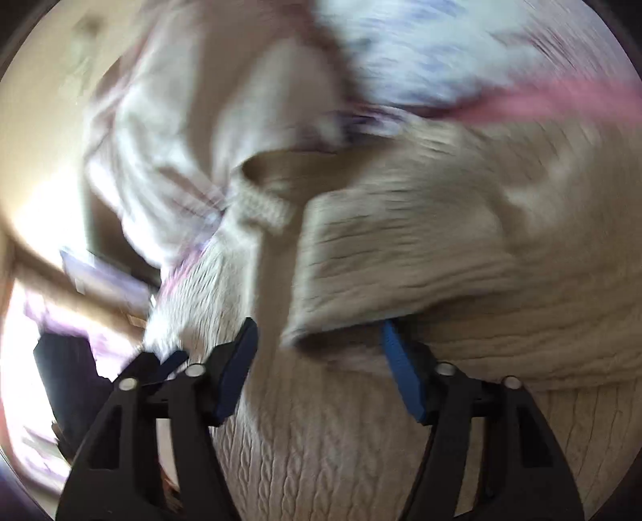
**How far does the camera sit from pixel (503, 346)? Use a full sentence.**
Measured from the camera, pixel (503, 346) is 87 millimeters away.

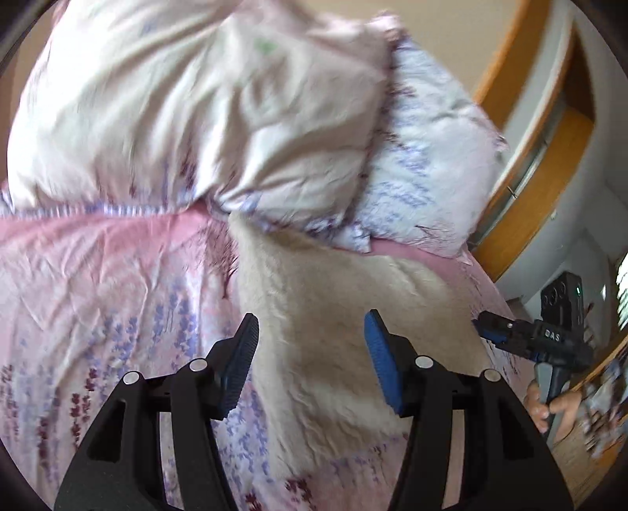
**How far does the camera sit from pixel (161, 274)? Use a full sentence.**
Measured from the camera, pixel (161, 274) is 206 millimeters away.

